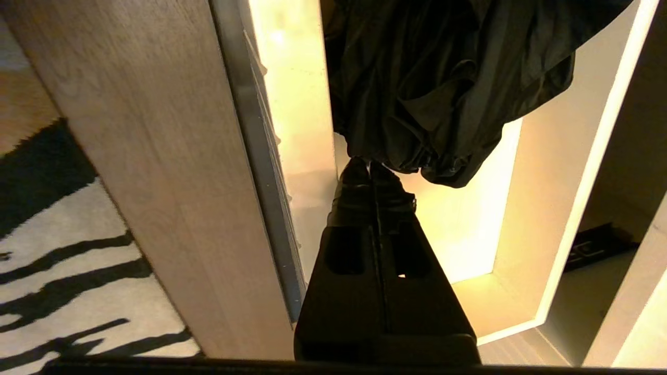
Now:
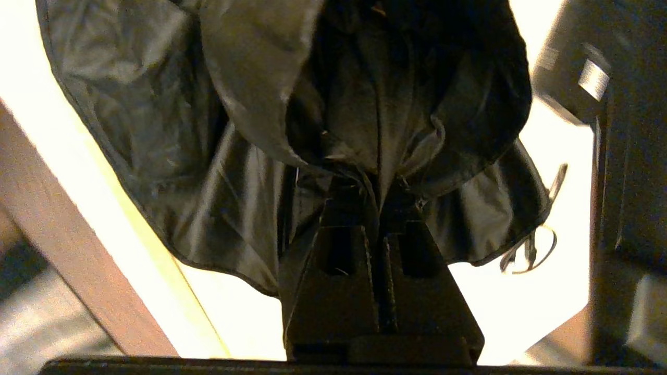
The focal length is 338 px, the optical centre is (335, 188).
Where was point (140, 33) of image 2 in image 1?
out of view
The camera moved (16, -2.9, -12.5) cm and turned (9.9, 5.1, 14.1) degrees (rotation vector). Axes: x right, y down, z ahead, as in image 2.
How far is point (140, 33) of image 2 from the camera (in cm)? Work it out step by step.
Same point in image 1: out of view, so can't triangulate
Estimated depth: about 19.8 cm
